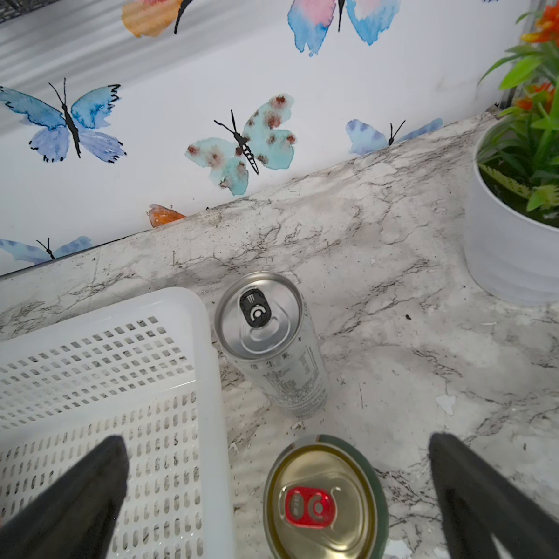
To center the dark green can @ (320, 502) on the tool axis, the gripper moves 23 millimetres right and 72 millimetres down.
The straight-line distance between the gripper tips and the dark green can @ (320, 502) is 81 millimetres.
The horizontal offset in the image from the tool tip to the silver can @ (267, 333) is 3 millimetres left.
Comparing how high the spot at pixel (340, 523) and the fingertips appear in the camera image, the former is lower.
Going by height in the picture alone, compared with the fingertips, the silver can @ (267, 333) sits higher.
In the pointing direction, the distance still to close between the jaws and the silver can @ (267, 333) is 81 millimetres.
